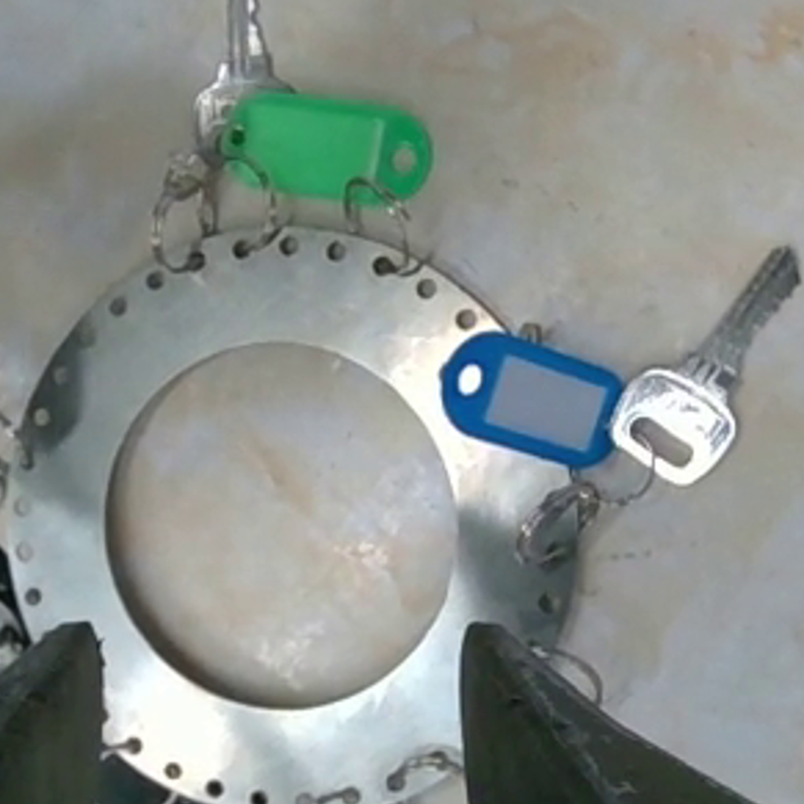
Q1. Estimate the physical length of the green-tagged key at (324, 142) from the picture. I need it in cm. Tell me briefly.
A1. Looks like 5cm.

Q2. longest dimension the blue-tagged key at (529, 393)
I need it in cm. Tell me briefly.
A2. Around 4cm, longest side.

